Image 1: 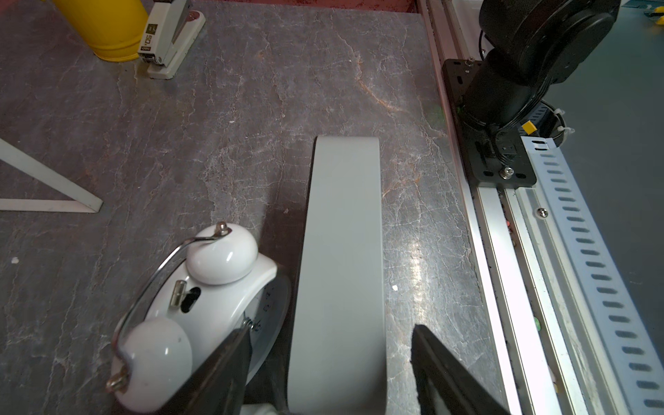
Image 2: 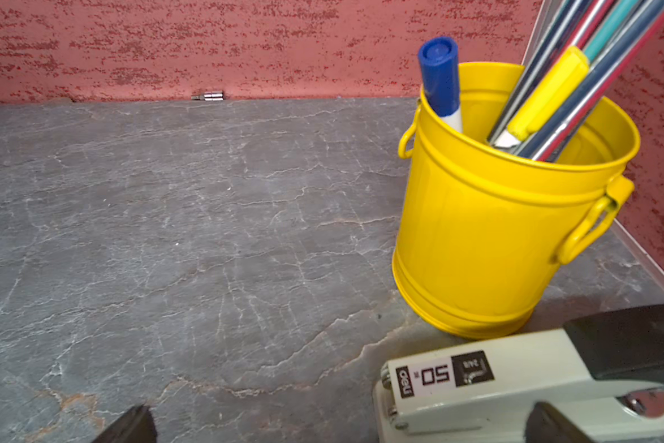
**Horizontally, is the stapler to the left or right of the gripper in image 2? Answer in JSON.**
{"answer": "right"}

